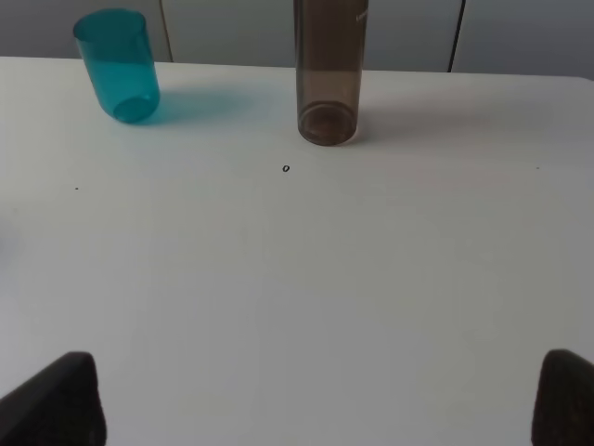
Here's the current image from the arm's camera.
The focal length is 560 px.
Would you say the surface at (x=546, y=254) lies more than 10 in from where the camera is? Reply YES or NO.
YES.
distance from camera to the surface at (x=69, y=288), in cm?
45.3 cm, roughly.
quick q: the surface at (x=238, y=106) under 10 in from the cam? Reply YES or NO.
NO.
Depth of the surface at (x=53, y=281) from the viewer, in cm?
Around 45.8 cm.
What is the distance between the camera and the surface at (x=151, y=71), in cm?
It's 56.9 cm away.
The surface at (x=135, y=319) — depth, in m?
Its depth is about 0.431 m.
